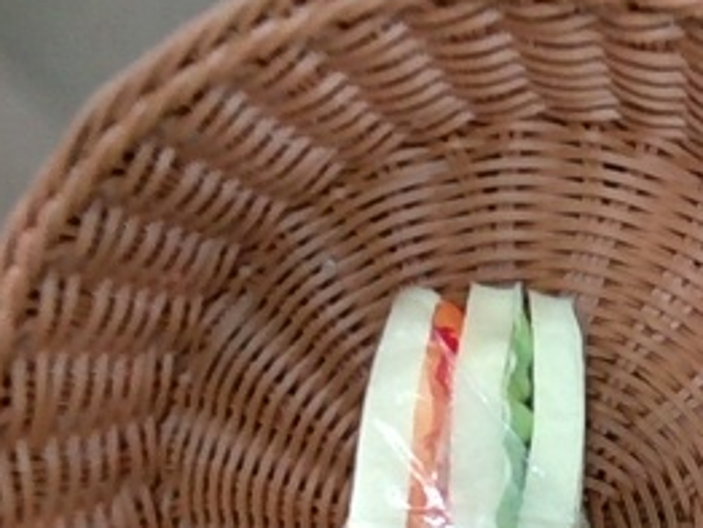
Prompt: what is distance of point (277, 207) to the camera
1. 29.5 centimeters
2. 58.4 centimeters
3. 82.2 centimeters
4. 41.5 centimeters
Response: 1. 29.5 centimeters

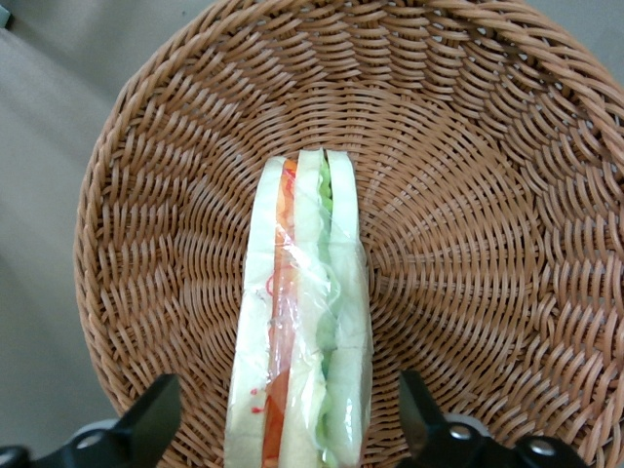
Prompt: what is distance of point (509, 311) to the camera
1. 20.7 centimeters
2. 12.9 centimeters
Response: 1. 20.7 centimeters

